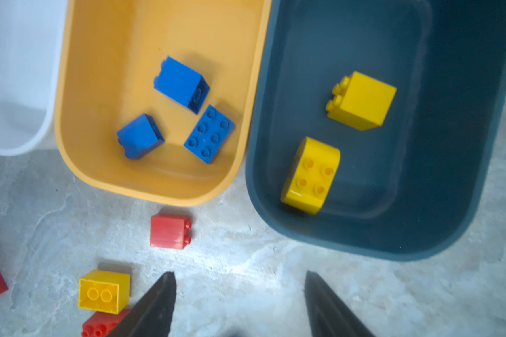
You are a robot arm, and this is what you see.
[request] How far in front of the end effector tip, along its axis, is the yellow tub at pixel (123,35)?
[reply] ~187 mm.
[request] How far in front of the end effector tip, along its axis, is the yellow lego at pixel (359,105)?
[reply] ~112 mm.
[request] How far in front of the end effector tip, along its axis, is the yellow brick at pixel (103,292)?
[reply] ~75 mm.
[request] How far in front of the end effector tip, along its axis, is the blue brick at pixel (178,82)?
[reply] ~138 mm.
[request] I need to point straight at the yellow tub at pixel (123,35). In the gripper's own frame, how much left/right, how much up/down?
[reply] 122 mm left; 117 mm up.
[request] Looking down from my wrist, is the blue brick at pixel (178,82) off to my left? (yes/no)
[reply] Yes.
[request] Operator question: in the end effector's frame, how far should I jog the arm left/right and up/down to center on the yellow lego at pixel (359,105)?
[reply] 105 mm right; 60 mm up.
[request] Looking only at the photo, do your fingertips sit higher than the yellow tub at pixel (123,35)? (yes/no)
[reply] No.
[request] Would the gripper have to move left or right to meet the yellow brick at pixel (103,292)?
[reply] Left.
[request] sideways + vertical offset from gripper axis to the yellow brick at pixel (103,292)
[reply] 149 mm left; 121 mm down.
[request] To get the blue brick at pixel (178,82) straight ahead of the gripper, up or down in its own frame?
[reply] Up.
